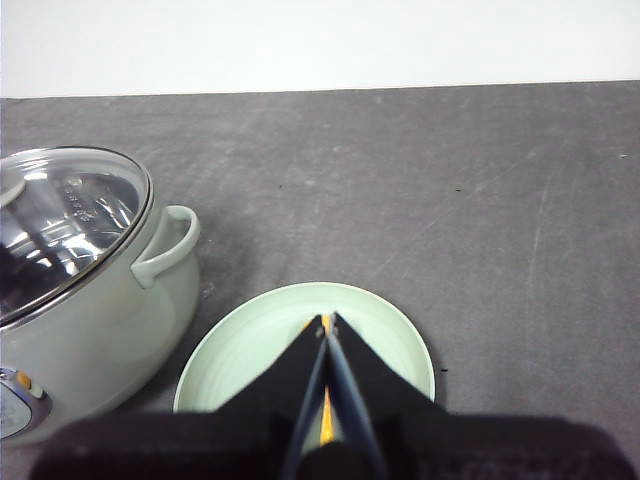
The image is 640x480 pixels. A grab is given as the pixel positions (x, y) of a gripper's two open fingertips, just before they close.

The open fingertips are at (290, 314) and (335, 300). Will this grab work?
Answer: No

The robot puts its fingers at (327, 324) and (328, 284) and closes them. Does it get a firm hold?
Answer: Yes

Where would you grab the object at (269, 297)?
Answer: [[328, 331], [331, 281]]

